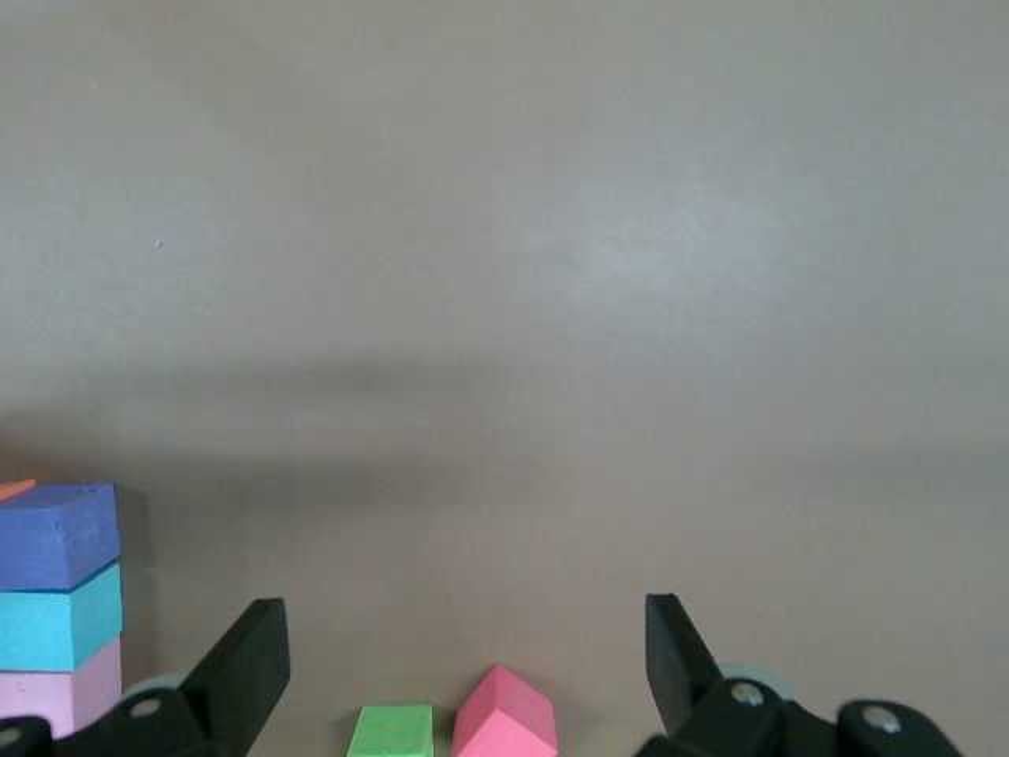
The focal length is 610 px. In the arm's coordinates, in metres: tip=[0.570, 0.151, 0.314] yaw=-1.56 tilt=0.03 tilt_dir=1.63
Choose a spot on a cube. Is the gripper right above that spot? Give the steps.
Cube: at (506, 718)
Going straight down, the gripper lands at: (502, 409)
Error right in the image ≈ 0.001 m
Error up in the image ≈ -0.227 m
Image right, in the arm's axes = (cos(yaw), sin(yaw)) = (cos(-1.56), sin(-1.56)) = (0.011, -1.000)
Image up, in the arm's axes = (-sin(yaw), cos(yaw)) = (1.000, 0.011)
Move = error right * image right + error up * image up = 0.001 * (0.011, -1.000) + (-0.227) * (1.000, 0.011) = (-0.227, -0.003) m
Target = tip + move = (0.570, 0.151) + (-0.227, -0.003) = (0.343, 0.148) m
Length of the move = sqrt((-0.227)^2 + (-0.003)^2) = 0.227 m
Lined up (within 0.02 m)? 0.227 >= 0.02, so no
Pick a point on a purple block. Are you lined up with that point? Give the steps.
Purple block: at (57, 527)
Going straight down, the gripper lands at: (502, 409)
Error right in the image ≈ -0.320 m
Error up in the image ≈ -0.072 m
Image right, in the arm's axes = (cos(yaw), sin(yaw)) = (cos(-1.56), sin(-1.56)) = (0.011, -1.000)
Image up, in the arm's axes = (-sin(yaw), cos(yaw)) = (1.000, 0.011)
Move = error right * image right + error up * image up = -0.320 * (0.011, -1.000) + (-0.072) * (1.000, 0.011) = (-0.076, 0.319) m
Target = tip + move = (0.570, 0.151) + (-0.076, 0.319) = (0.494, 0.470) m
Length of the move = sqrt((-0.076)^2 + 0.319^2) = 0.328 m
Lined up (within 0.02 m)? 0.328 >= 0.02, so no
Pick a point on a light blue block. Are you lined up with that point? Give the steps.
Light blue block: at (51, 630)
Going straight down, the gripper lands at: (502, 409)
Error right in the image ≈ -0.333 m
Error up in the image ≈ -0.149 m
Image right, in the arm's axes = (cos(yaw), sin(yaw)) = (cos(-1.56), sin(-1.56)) = (0.011, -1.000)
Image up, in the arm's axes = (-sin(yaw), cos(yaw)) = (1.000, 0.011)
Move = error right * image right + error up * image up = -0.333 * (0.011, -1.000) + (-0.149) * (1.000, 0.011) = (-0.153, 0.331) m
Target = tip + move = (0.570, 0.151) + (-0.153, 0.331) = (0.417, 0.482) m
Length of the move = sqrt((-0.153)^2 + 0.331^2) = 0.365 m
Lined up (within 0.02 m)? 0.365 >= 0.02, so no
